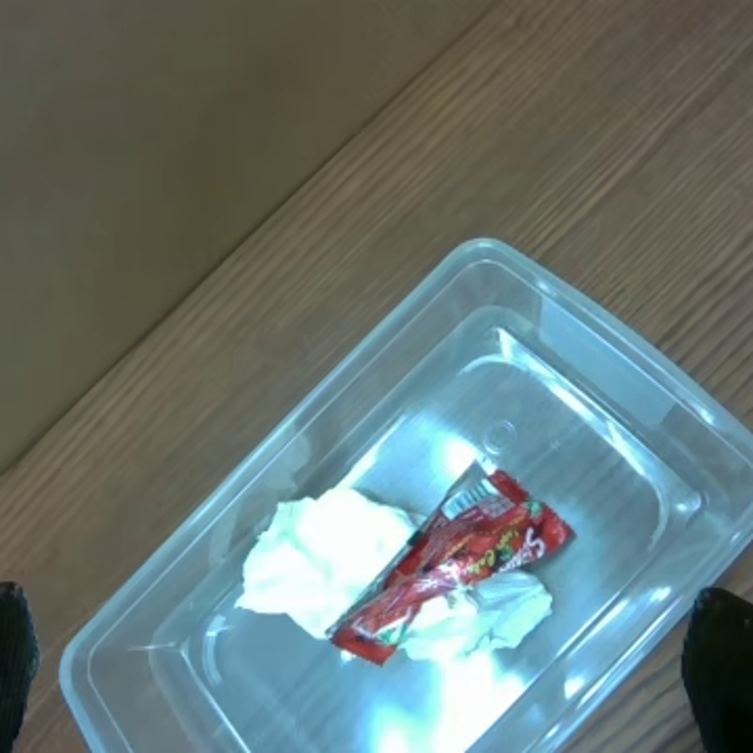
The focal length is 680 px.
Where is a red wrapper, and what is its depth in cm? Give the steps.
Position in the image: (494, 530)
Edges: (365, 658), (526, 497)
Apparent size = sqrt((526 - 365)**2 + (658 - 497)**2) = 228 px
Actual size ~ 12.2 cm
Depth = focal length * actual size / apparent size = 680 * 12.2 / 228 = 36.4 cm
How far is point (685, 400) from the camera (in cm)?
30.3
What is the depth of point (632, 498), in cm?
38.6
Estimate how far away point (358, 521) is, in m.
0.39
